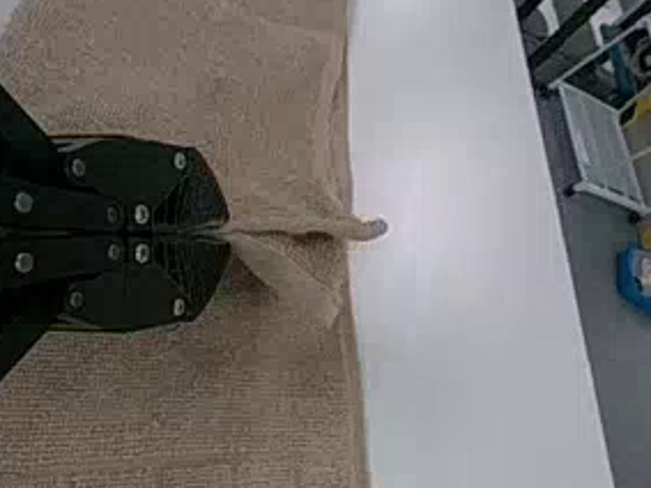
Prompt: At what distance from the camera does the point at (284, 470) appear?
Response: around 227 mm

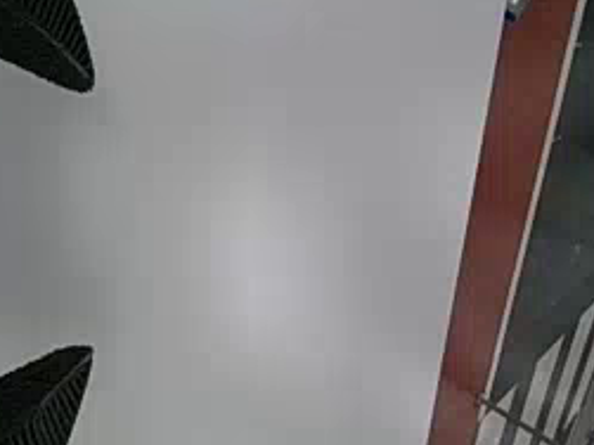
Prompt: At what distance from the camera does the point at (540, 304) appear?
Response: around 3754 mm

